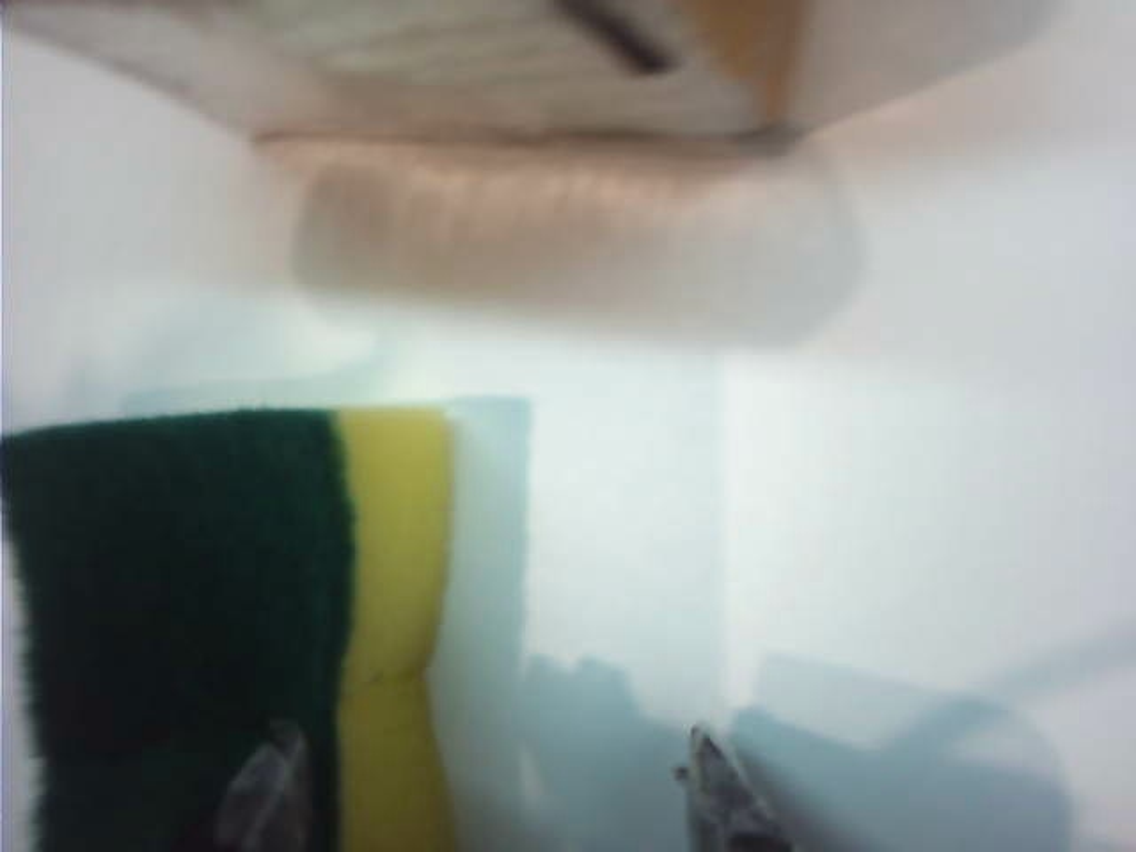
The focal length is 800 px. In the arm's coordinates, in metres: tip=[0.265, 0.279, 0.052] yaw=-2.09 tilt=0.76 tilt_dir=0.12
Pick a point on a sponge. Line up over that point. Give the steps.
Sponge: at (231, 572)
Going straight down, the gripper lands at: (608, 684)
Gap right in the image: about -0.045 m
Gap up in the image: about 0.016 m
Image right, in the arm's axes = (cos(yaw), sin(yaw)) = (cos(-2.09), sin(-2.09)) = (-0.496, -0.868)
Image up, in the arm's axes = (-sin(yaw), cos(yaw)) = (0.868, -0.496)
Move = gap right * image right + gap up * image up = -0.045 * (-0.496, -0.868) + 0.016 * (0.868, -0.496) = (0.036, 0.031) m
Target = tip + move = (0.265, 0.279) + (0.036, 0.031) = (0.301, 0.310) m
Length of the move = sqrt(0.036^2 + 0.031^2) = 0.048 m
Lined up before the move (within 0.02 m)? 0.048 >= 0.02, so no
